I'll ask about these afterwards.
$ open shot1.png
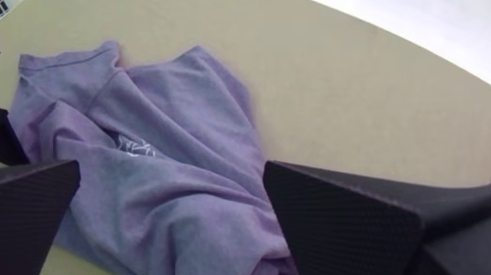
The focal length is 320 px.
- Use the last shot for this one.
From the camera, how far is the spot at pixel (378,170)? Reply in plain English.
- 31 cm, roughly.
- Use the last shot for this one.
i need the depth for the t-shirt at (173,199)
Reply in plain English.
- Depth: 22 cm.
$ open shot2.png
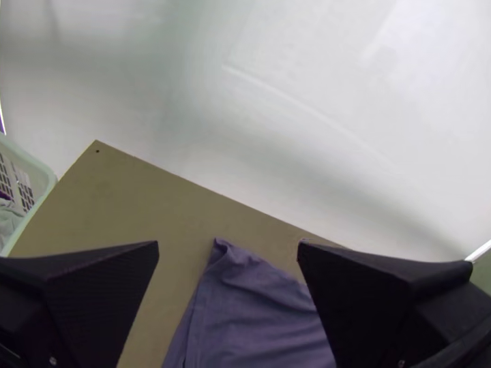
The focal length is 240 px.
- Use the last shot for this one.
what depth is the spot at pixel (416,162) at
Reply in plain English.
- The spot at pixel (416,162) sits about 41 cm away.
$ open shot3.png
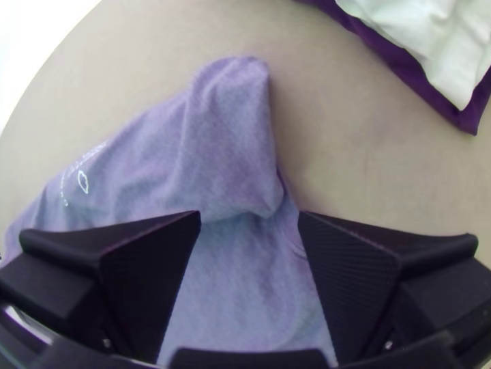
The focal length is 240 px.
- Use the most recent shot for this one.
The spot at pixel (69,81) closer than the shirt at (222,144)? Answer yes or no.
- No.
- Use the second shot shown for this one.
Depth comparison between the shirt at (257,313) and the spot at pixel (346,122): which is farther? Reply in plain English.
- The more distant is the spot at pixel (346,122).
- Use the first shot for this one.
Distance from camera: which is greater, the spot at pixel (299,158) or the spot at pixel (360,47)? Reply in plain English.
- That's the spot at pixel (360,47).
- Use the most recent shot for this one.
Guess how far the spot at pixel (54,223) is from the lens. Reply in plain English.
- About 22 cm from the camera.
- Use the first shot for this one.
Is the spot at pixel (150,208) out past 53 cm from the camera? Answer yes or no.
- No.
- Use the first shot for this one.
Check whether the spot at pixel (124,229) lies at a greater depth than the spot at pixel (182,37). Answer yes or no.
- No.
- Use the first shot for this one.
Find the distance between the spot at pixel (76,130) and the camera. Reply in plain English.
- 28 cm, roughly.
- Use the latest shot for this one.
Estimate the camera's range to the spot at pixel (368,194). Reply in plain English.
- 15 cm or so.
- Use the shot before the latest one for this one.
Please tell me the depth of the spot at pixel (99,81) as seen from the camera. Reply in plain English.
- Depth: 35 cm.
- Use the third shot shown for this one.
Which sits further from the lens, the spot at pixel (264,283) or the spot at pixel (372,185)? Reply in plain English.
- The spot at pixel (264,283) sits farther back.
